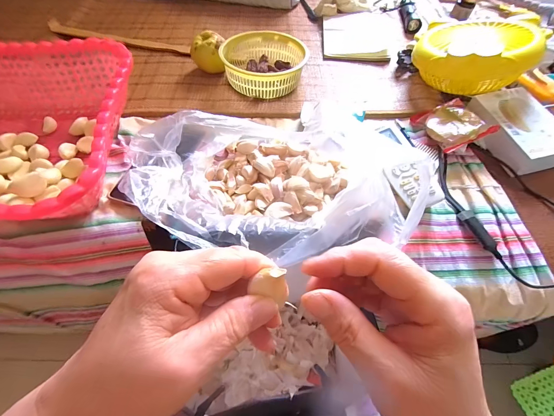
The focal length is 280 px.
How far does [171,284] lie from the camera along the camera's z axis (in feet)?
0.454

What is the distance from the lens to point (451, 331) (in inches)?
5.24

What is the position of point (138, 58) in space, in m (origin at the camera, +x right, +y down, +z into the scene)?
(-0.281, -0.302, 0.569)

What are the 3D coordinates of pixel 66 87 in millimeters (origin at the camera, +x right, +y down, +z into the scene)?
(-337, -193, 449)

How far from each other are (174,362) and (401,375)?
106mm

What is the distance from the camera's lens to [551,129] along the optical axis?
0.406 metres

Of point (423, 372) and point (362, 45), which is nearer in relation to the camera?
point (423, 372)

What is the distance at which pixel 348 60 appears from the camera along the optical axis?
1.929ft

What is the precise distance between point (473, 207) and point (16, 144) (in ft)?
2.146

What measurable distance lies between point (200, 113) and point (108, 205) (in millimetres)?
177

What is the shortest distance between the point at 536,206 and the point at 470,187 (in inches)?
3.66

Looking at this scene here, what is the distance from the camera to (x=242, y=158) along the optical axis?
1.289ft

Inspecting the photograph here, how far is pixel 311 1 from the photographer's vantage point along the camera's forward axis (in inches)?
29.92

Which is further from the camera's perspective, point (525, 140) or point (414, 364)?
point (525, 140)

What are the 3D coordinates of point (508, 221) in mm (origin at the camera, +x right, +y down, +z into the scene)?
(305, 18, 370)

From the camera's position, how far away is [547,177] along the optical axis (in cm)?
42.7

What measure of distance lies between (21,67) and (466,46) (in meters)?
0.673

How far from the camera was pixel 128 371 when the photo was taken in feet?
0.404

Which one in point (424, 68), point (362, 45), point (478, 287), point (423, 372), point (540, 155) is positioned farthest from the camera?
point (362, 45)

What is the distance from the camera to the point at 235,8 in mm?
720

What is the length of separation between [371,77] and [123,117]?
0.453 meters

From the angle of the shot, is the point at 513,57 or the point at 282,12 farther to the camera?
the point at 282,12

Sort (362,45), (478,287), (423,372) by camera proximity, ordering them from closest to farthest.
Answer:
(423,372)
(478,287)
(362,45)
